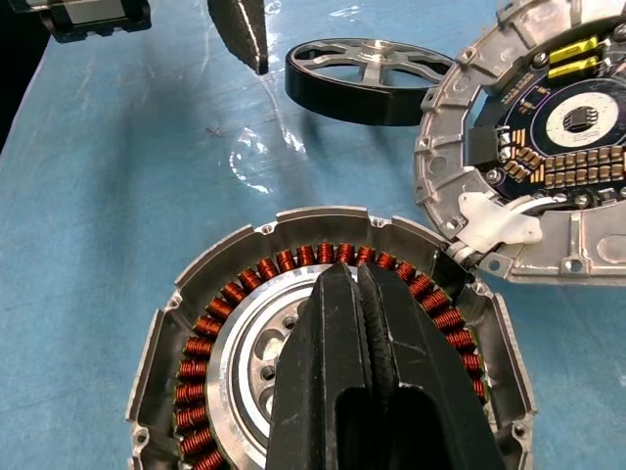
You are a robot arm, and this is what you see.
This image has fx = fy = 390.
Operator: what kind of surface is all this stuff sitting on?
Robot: it's on a blue surface with some shiny, wrinkled patches.
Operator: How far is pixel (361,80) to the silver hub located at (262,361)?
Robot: 0.125 m
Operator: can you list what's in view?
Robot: motor stator in a metal housing, spoked black-rimmed wheel, metal housing with a circuit board, black gripper parts
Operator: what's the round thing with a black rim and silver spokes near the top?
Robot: it looks like a motor rotor, with a spoked metal center.
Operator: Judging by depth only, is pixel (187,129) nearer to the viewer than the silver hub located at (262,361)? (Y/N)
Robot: N
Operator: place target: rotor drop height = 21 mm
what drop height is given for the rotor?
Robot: 21 mm
